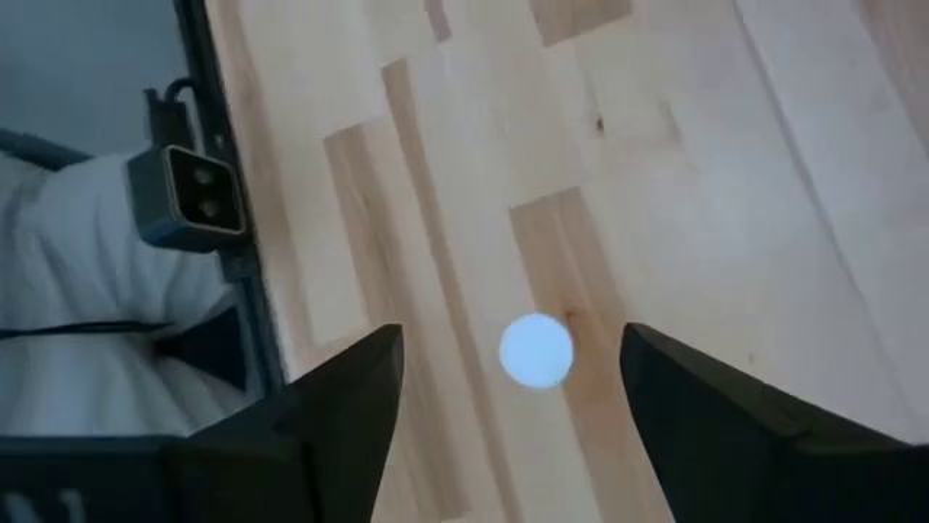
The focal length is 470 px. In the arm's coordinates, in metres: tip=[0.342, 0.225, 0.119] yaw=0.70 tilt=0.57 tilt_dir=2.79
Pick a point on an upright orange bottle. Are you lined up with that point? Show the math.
Upright orange bottle: pixel (536, 350)
Where the gripper would land: (554, 334)
Error right in the picture: about -0.007 m
Error up in the picture: about -0.006 m
Picture right, in the arm's axes = (cos(yaw), sin(yaw)) = (cos(0.70), sin(0.70)) = (0.765, 0.644)
Picture up, in the arm's axes = (-sin(yaw), cos(yaw)) = (-0.644, 0.765)
Move = error right * picture right + error up * picture up = -0.007 * (0.765, 0.644) + (-0.006) * (-0.644, 0.765) = (-0.001, -0.009) m
New position = tip + move = (0.342, 0.225) + (-0.001, -0.009) = (0.341, 0.216) m
Length of the move = sqrt((-0.001)^2 + (-0.009)^2) = 0.009 m
Lined up (within 0.02 m)? 0.009 < 0.02, so yes
